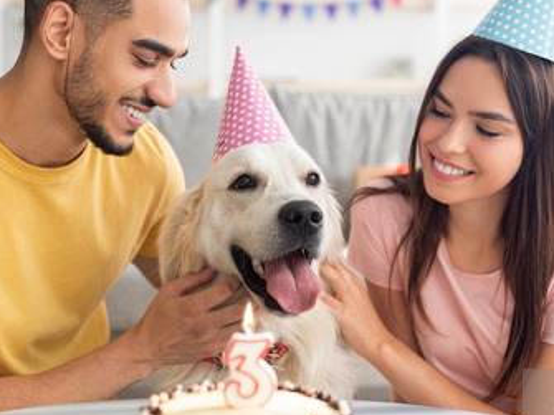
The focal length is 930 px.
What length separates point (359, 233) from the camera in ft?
6.16

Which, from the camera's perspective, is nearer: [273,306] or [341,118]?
[273,306]

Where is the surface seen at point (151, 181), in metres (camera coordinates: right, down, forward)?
(-0.25, -0.05, 1.88)

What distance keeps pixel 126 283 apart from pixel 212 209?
123 centimetres

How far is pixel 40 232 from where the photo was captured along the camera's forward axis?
1656mm

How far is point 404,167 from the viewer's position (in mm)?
2887

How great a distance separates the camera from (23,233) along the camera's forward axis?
1632mm

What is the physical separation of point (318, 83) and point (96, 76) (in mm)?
4864

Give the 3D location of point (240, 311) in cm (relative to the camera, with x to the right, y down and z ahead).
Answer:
(-6, 16, 147)

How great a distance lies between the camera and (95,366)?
142 cm

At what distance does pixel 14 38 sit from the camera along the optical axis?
645 centimetres

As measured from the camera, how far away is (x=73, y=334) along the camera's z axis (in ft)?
5.78

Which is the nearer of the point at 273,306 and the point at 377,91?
the point at 273,306

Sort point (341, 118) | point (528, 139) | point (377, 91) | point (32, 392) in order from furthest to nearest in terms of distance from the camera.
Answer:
point (377, 91)
point (341, 118)
point (528, 139)
point (32, 392)

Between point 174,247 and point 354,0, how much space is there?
4.89 metres

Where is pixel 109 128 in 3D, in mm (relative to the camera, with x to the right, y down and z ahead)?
(-288, -137, 1595)

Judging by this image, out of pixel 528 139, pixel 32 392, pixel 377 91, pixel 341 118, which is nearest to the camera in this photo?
pixel 32 392

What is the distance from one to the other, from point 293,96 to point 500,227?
2.07 metres

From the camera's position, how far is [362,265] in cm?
188

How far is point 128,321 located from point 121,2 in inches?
61.6

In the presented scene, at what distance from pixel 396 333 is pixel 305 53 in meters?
5.05

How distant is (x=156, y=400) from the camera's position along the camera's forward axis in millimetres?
1034

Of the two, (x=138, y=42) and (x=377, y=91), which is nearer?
(x=138, y=42)
